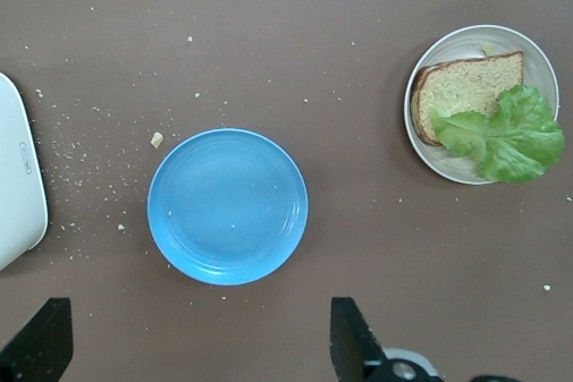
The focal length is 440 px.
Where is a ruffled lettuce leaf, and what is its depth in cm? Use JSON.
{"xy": [513, 144], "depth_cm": 53.1}
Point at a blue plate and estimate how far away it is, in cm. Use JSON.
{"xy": [228, 193], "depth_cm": 55.7}
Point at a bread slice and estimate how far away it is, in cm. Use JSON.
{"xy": [452, 87], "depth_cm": 53.8}
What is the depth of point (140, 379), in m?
0.58
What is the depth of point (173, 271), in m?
0.57
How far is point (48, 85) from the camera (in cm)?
54.0
